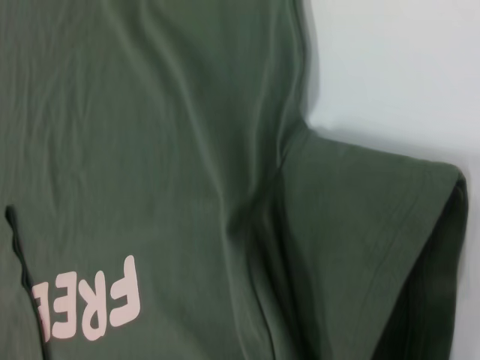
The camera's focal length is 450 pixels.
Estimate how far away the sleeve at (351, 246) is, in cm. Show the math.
True span ~ 8.8 cm
Edges: (287, 246), (460, 246)
Span in pixels = 460 - 287 = 173 px
Depth = focal length * true span / span in pixels = 450 * 8.8 / 173 = 22.9 cm
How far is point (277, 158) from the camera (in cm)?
27.0
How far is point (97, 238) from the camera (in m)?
0.377
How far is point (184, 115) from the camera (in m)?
0.327
